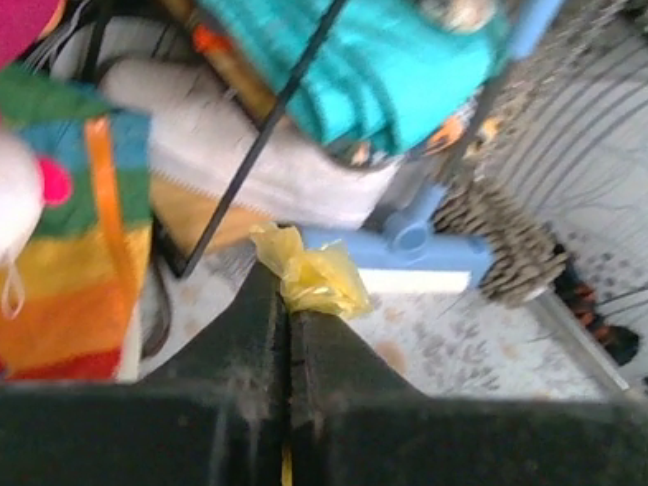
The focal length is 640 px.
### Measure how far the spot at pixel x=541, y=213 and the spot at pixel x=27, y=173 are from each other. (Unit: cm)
65.2 centimetres

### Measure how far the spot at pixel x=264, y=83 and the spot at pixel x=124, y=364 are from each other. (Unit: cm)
22.8 centimetres

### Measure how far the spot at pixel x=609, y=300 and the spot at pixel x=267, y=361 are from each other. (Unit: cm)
82.8 centimetres

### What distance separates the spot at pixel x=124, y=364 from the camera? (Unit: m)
0.468 metres

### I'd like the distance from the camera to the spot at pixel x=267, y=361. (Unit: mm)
88 millimetres

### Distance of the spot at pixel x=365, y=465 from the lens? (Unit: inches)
1.3 inches

